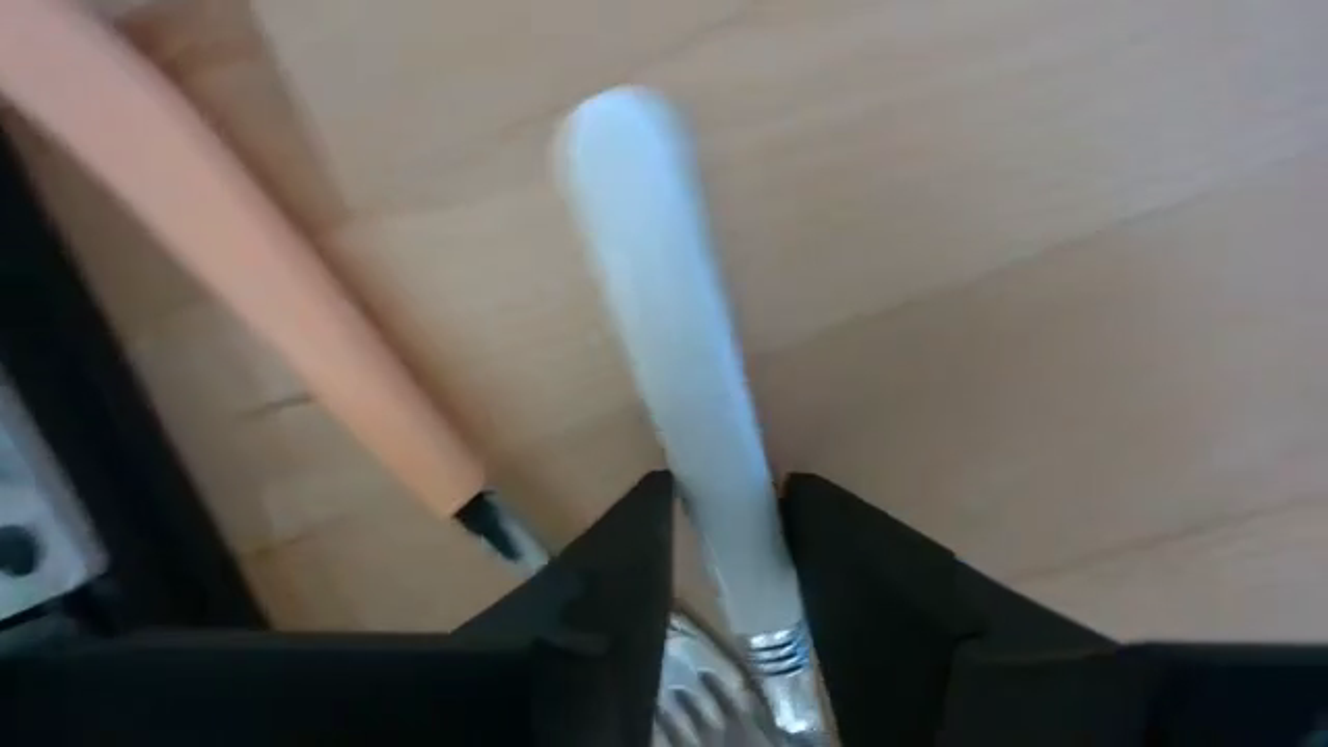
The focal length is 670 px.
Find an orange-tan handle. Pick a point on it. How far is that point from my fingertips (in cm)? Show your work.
Where the fingertips would meet: at (732, 498), depth ~ 11.0 cm
Orange-tan handle: at (79, 81), depth ~ 10.2 cm
Forward = object depth - fingertip depth = 10.2 - 11.0 = -0.8 cm
Right of the fingertips ~ -10.0 cm
Down from the fingertips ~ -6.5 cm
Straight-line distance = sqrt(forward**2 + right**2 + down**2) = sqrt((-0.8)**2 + (-10.0)**2 + (-6.5)**2) = 12.0 cm
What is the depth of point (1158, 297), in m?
0.100
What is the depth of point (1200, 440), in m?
0.104
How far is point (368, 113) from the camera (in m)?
0.114
